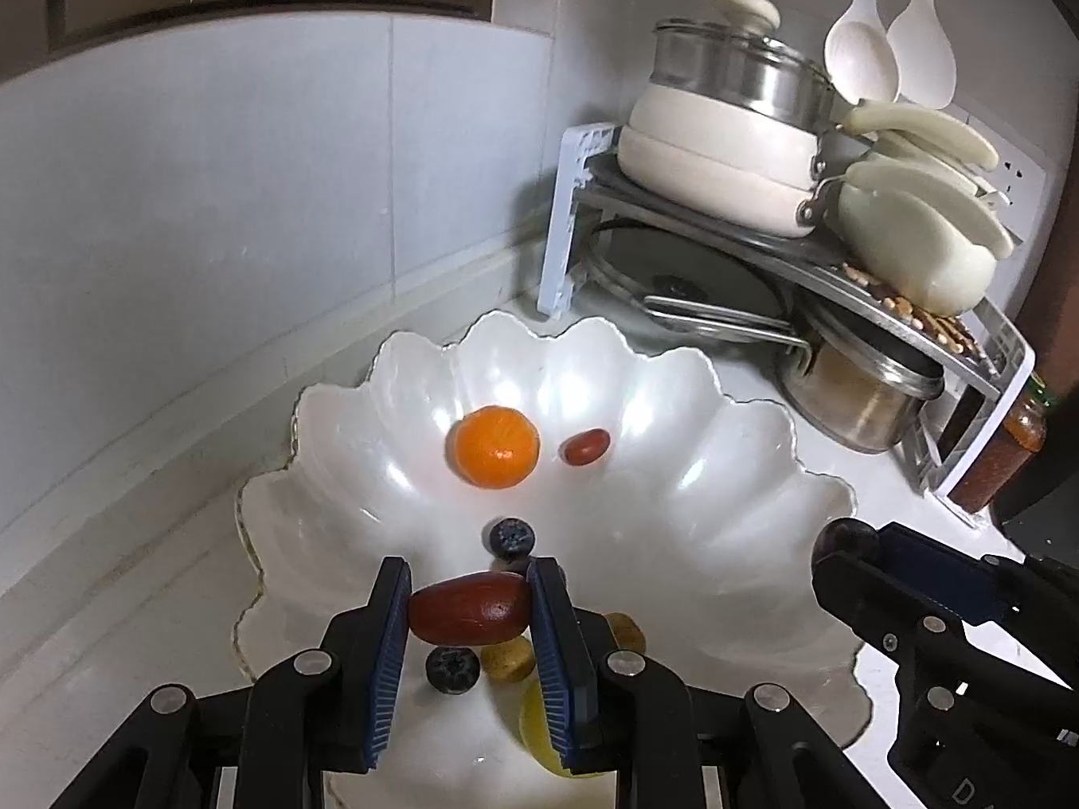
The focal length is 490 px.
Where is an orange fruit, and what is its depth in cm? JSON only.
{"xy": [494, 443], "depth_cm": 24.7}
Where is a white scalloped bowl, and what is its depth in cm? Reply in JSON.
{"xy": [693, 529], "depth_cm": 25.0}
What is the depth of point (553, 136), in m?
0.374
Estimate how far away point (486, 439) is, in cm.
24.7
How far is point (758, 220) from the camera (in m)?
0.265
